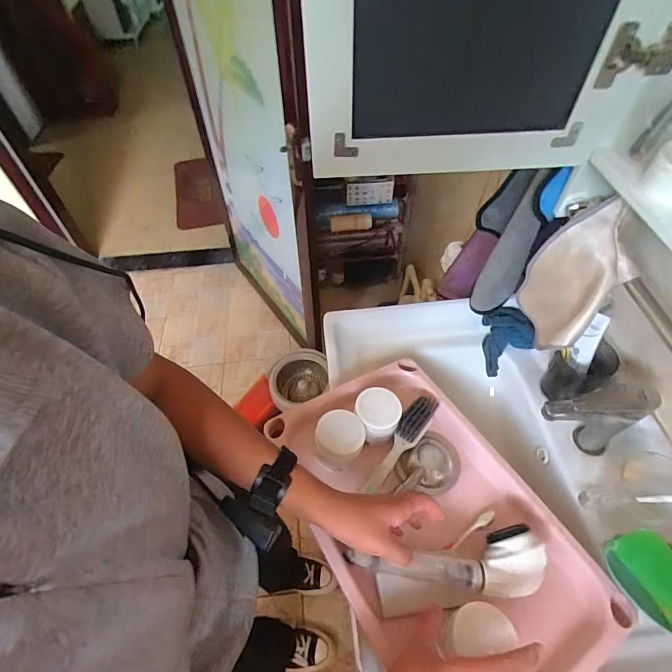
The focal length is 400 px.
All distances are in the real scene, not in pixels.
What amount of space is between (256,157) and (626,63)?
965 mm

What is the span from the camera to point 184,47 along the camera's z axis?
1.205m

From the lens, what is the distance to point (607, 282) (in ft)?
1.633

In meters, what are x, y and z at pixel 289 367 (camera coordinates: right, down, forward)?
(-0.175, 0.117, 1.502)

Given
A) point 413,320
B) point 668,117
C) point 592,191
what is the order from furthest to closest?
point 413,320 > point 592,191 > point 668,117

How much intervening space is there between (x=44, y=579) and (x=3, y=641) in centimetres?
2.5

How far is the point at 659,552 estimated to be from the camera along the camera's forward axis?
47.2 cm

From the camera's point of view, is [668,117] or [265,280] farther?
[265,280]

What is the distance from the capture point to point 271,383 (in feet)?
4.915

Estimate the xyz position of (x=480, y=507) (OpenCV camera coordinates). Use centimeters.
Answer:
(20.2, 24.2, 56.3)

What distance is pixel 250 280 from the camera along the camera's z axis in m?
1.944

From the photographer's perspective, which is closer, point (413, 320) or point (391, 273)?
point (413, 320)

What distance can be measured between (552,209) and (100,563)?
68.0 cm

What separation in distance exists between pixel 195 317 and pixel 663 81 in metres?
1.769

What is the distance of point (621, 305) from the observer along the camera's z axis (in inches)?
24.48

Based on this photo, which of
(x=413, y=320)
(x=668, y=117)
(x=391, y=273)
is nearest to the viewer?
(x=668, y=117)

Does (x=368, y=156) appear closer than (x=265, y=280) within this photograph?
Yes

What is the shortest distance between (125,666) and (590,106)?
662mm

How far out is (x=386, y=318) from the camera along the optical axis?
78.5cm

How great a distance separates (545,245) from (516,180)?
0.117m

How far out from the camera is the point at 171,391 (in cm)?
44.0

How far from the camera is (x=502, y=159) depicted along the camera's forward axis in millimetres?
505

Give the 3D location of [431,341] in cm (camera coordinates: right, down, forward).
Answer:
(18.4, 1.1, 77.4)
